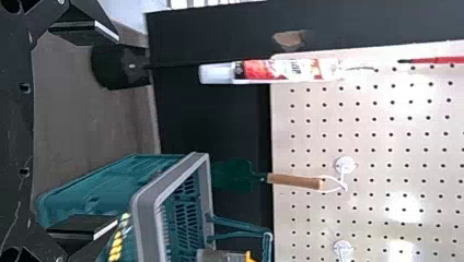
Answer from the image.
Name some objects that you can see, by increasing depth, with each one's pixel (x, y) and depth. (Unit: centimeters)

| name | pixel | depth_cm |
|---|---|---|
| teal plastic crate | [108, 190] | 27.9 |
| red screwdriver | [437, 60] | 32.2 |
| red and white tube | [294, 70] | 34.8 |
| white pegboard | [403, 124] | 42.0 |
| green hand trowel | [238, 175] | 43.5 |
| white hook | [343, 249] | 46.7 |

